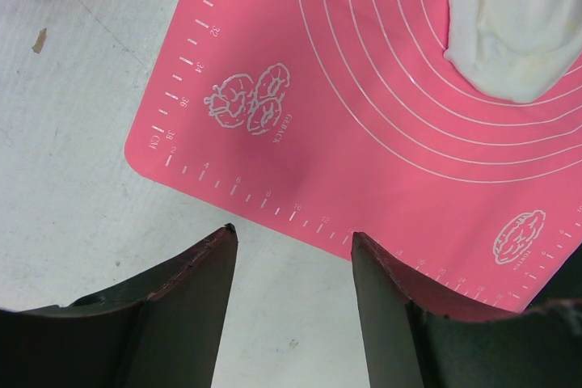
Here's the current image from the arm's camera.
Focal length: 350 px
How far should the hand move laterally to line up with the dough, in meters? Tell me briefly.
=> 0.12 metres right, approximately.
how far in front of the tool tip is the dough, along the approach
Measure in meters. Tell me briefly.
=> 0.10 metres.
